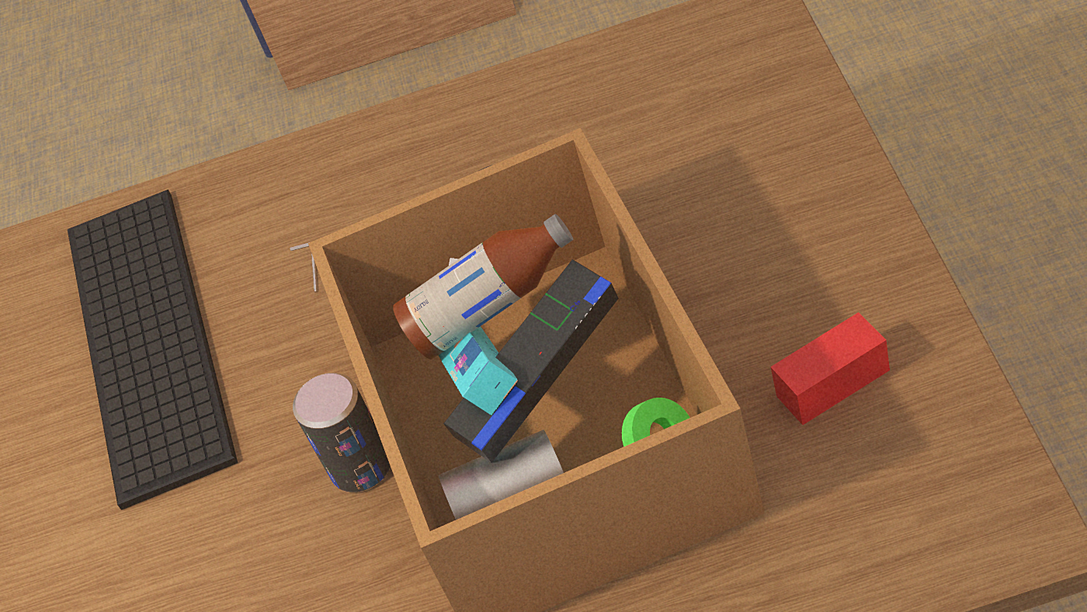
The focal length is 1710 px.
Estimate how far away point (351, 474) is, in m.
1.702
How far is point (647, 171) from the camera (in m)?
1.925
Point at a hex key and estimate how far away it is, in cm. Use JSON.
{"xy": [313, 265], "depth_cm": 194.4}
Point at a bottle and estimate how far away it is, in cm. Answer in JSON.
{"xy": [478, 286], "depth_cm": 160.7}
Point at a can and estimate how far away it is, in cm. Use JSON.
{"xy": [342, 432], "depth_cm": 165.3}
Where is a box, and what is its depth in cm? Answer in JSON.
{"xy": [478, 370], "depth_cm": 156.8}
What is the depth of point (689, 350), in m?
1.553
